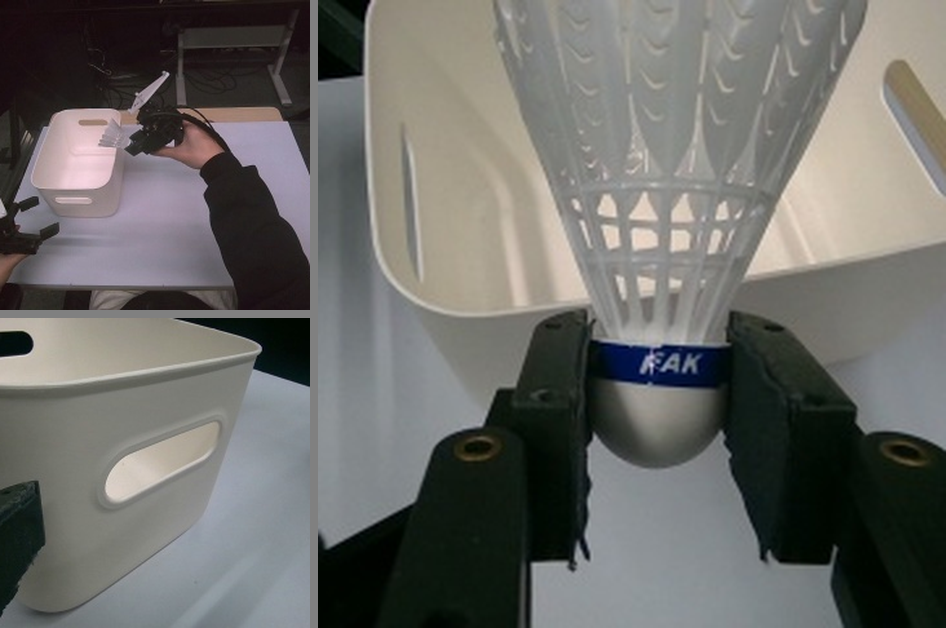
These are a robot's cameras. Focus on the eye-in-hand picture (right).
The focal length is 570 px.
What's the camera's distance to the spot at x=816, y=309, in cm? 23.3 centimeters, roughly.
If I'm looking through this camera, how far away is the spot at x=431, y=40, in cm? It's 27.2 centimeters away.
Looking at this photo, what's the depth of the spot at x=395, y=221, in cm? Estimated at 20.8 centimeters.
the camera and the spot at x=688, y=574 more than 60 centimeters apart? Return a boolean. false
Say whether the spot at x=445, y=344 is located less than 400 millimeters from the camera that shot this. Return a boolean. true
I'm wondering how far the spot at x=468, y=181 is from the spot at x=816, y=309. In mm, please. 219 millimeters
